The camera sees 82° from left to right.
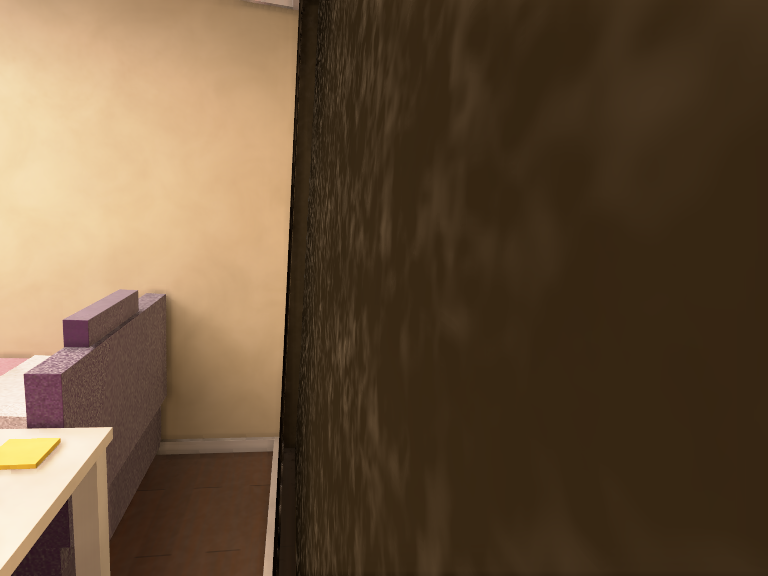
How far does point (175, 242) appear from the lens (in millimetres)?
2387

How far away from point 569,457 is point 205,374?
8.862 feet

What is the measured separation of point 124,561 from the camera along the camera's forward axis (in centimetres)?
182.9

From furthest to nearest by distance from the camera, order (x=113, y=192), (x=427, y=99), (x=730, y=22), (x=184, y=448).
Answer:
(x=184, y=448), (x=113, y=192), (x=427, y=99), (x=730, y=22)

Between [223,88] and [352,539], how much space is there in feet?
7.733

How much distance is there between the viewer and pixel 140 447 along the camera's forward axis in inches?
87.00

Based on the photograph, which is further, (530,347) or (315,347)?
(315,347)

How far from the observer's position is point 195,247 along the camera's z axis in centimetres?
241.1

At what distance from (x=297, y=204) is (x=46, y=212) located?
1.247m

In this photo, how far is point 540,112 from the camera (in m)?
0.150

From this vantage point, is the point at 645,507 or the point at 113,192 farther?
the point at 113,192

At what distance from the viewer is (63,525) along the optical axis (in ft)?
4.683

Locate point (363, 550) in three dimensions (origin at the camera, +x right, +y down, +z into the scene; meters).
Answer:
(-0.019, 0.249, 0.421)

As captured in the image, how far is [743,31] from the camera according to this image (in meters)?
0.082

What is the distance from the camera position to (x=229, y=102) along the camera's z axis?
2.303 metres

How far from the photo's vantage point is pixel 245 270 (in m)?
2.487

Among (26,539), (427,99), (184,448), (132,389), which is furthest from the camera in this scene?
(184,448)

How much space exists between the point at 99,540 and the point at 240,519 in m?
0.846

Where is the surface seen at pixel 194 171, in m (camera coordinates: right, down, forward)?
(-0.997, -0.613, 2.335)

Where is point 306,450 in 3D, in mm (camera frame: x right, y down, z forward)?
(-260, 546, 1490)

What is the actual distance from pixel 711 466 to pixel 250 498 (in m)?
2.535

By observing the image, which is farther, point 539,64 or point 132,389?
point 132,389

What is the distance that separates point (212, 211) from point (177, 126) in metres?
0.453
